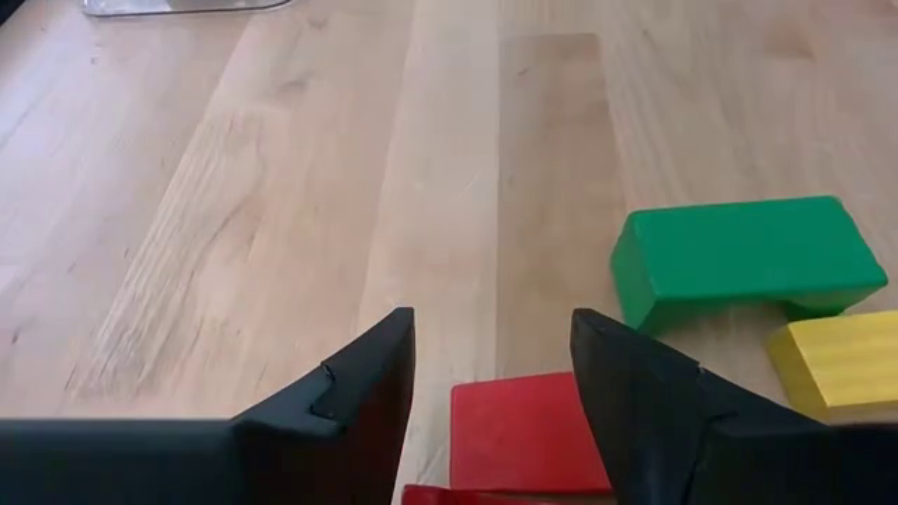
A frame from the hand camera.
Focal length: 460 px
Operator: Should the camera swing left or right to carry the green block at pixel (737,260) away from the centre of the view?
Robot: left
Operator: If this picture were rotated 180 degrees, would the red block at pixel (526,435) end up to the right or left of the green block at pixel (737,260)?
Robot: right
Operator: Is it false that the yellow block at pixel (835,357) sits right of the photo's centre?
Robot: no
Operator: If the robot was trying to centre the yellow block at pixel (835,357), did its aim overshoot to the left?
Robot: yes
